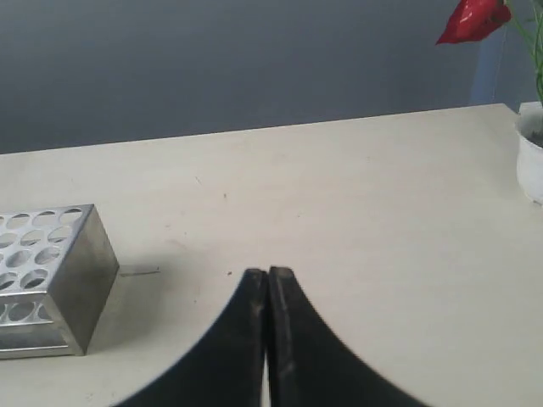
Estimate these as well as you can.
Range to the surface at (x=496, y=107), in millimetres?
The camera is 662 mm from the surface at (x=496, y=107).
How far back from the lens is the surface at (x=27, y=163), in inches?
That's 25.9 in.
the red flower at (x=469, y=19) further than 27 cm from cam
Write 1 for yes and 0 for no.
1
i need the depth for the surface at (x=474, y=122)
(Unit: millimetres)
631 mm from the camera.
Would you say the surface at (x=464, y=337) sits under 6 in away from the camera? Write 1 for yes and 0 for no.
0
